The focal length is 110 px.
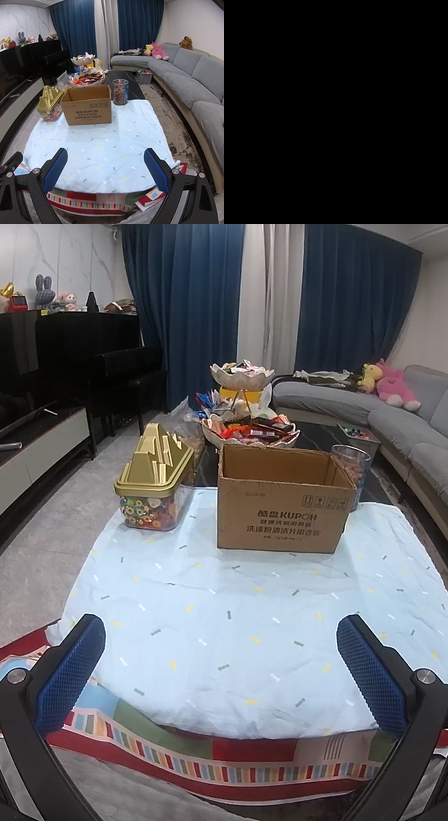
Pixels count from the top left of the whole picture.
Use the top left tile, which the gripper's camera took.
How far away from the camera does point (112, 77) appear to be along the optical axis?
105.8 cm

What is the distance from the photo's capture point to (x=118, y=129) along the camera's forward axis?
1.660 feet

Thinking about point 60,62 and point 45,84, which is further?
point 60,62

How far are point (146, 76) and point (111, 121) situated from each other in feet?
5.074

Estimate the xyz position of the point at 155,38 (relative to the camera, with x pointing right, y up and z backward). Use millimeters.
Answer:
(1184, 1984, -2208)

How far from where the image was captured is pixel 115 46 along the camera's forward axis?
2.413 meters

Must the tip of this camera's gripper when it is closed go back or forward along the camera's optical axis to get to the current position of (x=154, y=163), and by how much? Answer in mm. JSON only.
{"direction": "back", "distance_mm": 37}

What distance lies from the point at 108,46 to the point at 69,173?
274.4 centimetres

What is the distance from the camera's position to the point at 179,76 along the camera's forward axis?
108.7 centimetres

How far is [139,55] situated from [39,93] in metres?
2.196

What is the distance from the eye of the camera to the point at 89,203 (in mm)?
329

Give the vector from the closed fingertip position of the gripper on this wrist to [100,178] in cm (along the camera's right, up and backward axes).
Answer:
(-3.3, -18.8, -19.5)

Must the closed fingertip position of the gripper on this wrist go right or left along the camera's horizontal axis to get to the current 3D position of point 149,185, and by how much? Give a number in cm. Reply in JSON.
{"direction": "right", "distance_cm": 14.1}

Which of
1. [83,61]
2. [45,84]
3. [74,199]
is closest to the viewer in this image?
[74,199]

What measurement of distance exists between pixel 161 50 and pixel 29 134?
9.702ft

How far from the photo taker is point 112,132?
19.44 inches

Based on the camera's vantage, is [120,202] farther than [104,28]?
No

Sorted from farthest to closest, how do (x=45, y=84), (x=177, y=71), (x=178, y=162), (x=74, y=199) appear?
(x=45, y=84) → (x=177, y=71) → (x=74, y=199) → (x=178, y=162)

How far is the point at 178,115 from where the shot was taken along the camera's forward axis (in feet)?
3.815

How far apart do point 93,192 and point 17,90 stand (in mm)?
1860

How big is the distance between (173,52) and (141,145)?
233.7 cm

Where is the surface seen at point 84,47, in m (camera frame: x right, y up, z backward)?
(-0.657, 1.636, -2.284)

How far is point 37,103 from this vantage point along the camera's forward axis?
1.535 m

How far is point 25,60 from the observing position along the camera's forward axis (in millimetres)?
1296

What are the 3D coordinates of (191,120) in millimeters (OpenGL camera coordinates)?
(768, -68, -806)

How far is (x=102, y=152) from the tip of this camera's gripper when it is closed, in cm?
30.9

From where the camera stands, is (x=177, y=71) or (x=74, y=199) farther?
(x=177, y=71)
